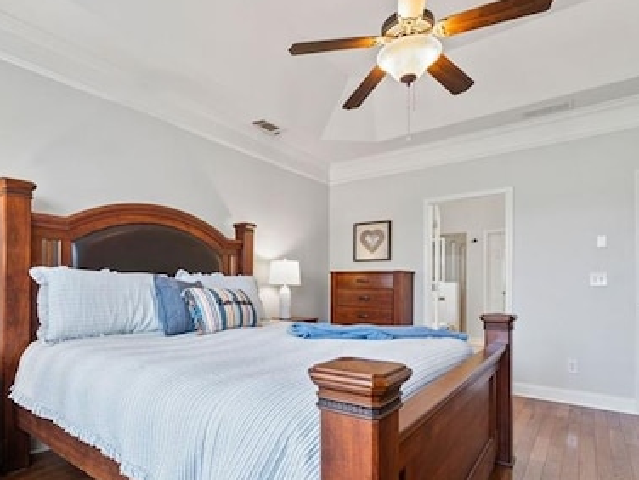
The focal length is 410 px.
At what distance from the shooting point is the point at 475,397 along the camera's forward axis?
193 cm

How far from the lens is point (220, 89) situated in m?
3.49

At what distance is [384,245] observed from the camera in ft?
16.9

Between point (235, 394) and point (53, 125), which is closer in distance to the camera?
point (235, 394)

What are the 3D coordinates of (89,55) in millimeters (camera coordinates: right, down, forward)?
(-1610, -1255, 2886)

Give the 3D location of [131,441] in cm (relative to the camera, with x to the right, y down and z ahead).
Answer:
(-68, 73, 136)

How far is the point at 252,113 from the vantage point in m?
3.93

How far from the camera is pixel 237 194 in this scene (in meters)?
4.18

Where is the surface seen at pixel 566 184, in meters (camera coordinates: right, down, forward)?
(2.26, -0.47, 4.16)

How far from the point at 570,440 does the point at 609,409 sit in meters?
1.09

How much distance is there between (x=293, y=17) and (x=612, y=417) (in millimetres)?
3983

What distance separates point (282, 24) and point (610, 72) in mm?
2554

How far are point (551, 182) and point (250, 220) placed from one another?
9.61 feet

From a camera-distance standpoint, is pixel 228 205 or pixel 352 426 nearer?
pixel 352 426

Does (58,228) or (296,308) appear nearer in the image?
(58,228)

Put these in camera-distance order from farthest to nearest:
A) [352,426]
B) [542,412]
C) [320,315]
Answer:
[320,315] → [542,412] → [352,426]

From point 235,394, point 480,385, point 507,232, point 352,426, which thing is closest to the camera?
point 352,426

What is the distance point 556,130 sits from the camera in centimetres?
425

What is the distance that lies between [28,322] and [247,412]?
6.39ft

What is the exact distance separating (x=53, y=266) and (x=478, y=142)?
13.4 feet

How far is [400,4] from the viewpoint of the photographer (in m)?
1.99

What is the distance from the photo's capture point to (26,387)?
1.99 metres

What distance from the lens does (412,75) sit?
2.11 metres
